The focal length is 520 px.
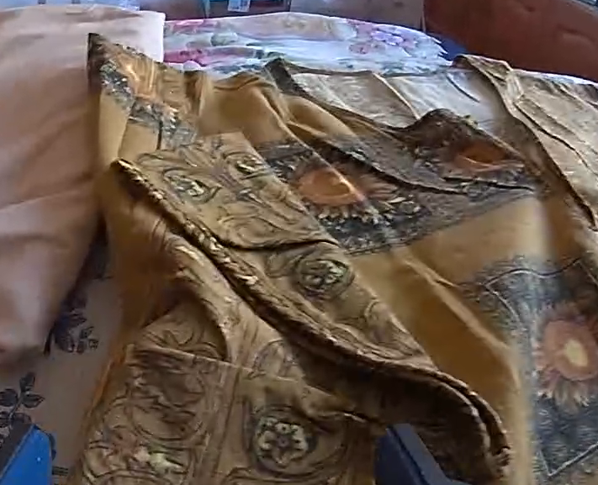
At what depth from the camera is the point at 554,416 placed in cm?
16.4

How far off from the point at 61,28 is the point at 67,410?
0.236 meters

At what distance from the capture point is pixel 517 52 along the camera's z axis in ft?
5.462

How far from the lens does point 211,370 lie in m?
0.140

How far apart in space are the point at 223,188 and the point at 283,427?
11.2 cm

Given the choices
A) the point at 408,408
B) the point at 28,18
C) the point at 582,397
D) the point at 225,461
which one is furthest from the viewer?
the point at 28,18

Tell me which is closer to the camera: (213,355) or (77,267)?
(213,355)

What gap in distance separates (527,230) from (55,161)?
221 millimetres

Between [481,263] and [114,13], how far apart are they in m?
0.265

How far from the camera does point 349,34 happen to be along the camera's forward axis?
4.318 ft

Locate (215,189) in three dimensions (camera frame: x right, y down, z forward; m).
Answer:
(-0.034, -0.022, 0.214)

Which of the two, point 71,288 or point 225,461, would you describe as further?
point 71,288

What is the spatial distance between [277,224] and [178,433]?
0.323 ft

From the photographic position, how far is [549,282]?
0.217 meters

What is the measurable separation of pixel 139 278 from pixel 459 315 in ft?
0.378

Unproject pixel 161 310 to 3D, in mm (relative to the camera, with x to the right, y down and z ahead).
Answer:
(-43, 21, 156)

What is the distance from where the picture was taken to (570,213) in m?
0.255

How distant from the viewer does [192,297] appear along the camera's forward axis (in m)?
0.154

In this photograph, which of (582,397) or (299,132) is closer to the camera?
(582,397)

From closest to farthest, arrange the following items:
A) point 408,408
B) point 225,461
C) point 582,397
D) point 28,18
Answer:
point 225,461
point 408,408
point 582,397
point 28,18

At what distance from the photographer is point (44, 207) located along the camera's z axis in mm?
181

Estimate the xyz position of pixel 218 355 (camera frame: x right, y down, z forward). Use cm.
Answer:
(-2.3, 3.2, 14.4)

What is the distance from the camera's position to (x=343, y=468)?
0.132 m
